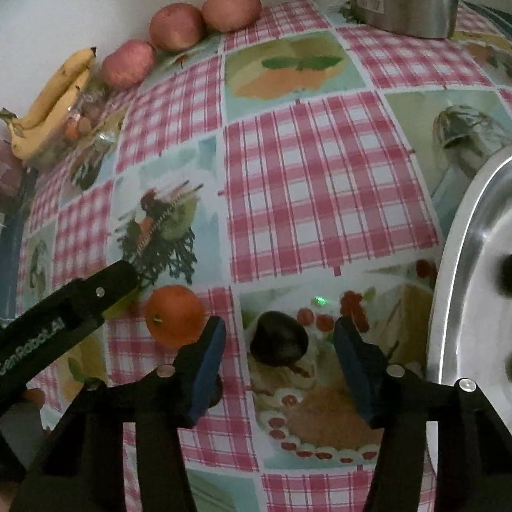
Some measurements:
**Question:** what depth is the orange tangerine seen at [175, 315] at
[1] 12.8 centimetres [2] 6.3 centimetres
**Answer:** [1]

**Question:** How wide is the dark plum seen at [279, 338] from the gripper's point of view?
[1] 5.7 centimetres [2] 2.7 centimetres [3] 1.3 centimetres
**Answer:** [2]

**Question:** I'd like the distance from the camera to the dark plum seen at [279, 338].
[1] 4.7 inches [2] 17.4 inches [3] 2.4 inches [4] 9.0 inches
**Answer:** [1]

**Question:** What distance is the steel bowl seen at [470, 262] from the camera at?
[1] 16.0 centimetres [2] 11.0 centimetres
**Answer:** [2]

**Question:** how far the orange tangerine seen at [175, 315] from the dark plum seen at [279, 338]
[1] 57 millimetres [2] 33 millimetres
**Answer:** [1]

